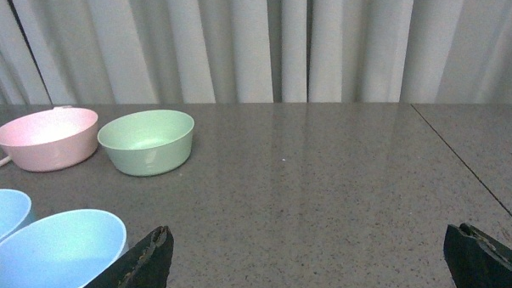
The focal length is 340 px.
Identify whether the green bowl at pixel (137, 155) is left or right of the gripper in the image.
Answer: The answer is left.
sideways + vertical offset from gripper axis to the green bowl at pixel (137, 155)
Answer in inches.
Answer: It's 6.4in to the left and 4.7in down.
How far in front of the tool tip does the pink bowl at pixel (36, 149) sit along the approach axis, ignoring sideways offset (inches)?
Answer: Close to 10.6in.
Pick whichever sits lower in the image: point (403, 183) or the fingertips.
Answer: The fingertips are lower in the image.
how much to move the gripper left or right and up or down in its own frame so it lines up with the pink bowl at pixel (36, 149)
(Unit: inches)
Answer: Shift 11.2in to the left and 4.7in down.
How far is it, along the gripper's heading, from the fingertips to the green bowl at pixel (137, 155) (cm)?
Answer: That'd be 25.5cm.
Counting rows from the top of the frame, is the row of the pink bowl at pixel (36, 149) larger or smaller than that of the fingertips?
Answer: The row number is smaller for the pink bowl at pixel (36, 149).
